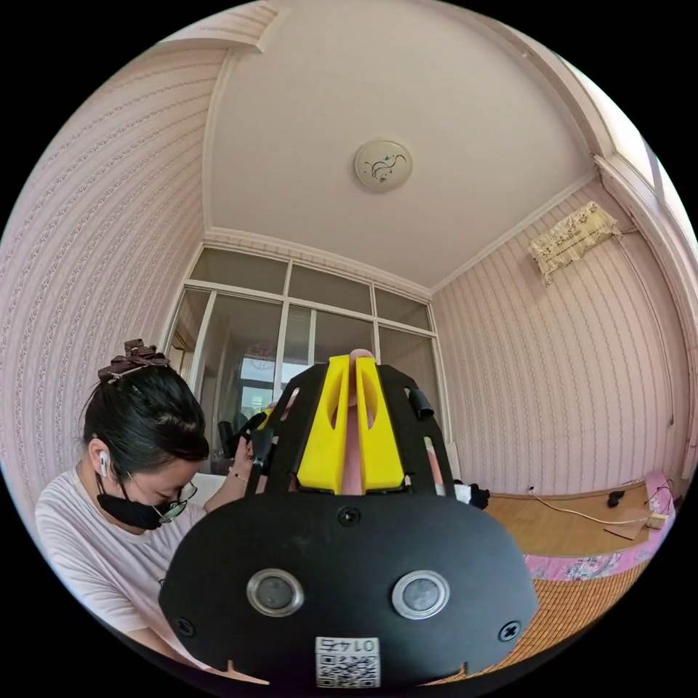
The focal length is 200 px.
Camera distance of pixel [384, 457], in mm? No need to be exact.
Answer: Roughly 64 mm.
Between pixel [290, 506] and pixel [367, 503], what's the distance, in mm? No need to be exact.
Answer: Roughly 21 mm.
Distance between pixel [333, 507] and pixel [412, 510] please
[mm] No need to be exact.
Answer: Roughly 21 mm.
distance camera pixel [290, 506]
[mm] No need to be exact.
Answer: Roughly 46 mm.
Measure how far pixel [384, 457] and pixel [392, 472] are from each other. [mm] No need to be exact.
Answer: Roughly 6 mm.
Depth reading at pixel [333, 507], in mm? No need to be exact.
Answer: Roughly 46 mm.
